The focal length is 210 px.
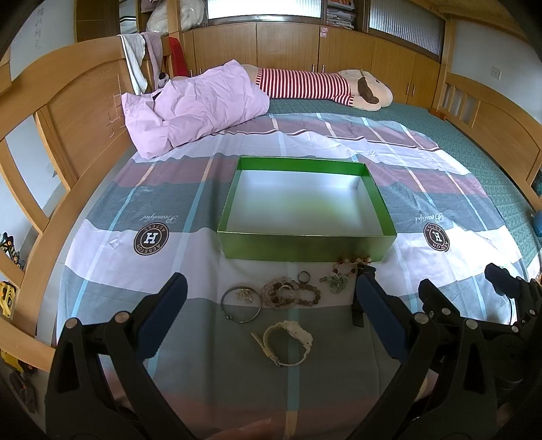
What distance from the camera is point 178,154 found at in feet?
1.901

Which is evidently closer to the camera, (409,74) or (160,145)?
(160,145)

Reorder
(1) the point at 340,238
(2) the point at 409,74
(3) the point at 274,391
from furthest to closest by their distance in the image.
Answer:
(2) the point at 409,74, (1) the point at 340,238, (3) the point at 274,391

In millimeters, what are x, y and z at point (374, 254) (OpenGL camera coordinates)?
(173, -67, -314)

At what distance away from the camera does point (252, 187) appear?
465mm

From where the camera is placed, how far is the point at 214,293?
0.965 ft

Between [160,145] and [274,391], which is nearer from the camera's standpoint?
[274,391]

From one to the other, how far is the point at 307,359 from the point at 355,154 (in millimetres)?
528

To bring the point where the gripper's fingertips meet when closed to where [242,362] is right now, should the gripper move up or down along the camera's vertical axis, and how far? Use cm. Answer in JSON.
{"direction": "down", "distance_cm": 16.3}

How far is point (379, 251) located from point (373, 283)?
24.7cm

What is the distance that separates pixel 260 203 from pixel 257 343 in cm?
27.3

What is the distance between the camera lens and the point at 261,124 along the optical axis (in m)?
0.723

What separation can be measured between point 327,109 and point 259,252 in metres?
0.832

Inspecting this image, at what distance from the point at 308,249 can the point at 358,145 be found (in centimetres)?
48.6

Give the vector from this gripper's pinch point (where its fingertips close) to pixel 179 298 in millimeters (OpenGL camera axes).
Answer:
(-49, -10, 33)

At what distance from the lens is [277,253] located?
0.320 meters

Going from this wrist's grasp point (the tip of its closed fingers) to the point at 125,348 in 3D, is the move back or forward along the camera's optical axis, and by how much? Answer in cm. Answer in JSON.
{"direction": "back", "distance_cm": 8.1}

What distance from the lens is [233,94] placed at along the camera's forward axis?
666 mm

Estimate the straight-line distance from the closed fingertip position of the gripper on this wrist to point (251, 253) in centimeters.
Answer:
19.7

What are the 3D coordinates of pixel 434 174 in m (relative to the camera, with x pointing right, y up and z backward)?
(0.547, 0.136, -0.530)

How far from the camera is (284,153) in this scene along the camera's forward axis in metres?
0.576

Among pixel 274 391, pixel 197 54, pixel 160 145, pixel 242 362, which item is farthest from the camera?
pixel 197 54

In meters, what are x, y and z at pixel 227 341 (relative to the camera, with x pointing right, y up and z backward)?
(-0.061, -0.176, -0.246)

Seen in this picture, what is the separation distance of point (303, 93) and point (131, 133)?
859mm

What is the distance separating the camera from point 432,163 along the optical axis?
22.60 inches

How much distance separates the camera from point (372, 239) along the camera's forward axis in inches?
11.29

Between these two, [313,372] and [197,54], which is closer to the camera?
[313,372]
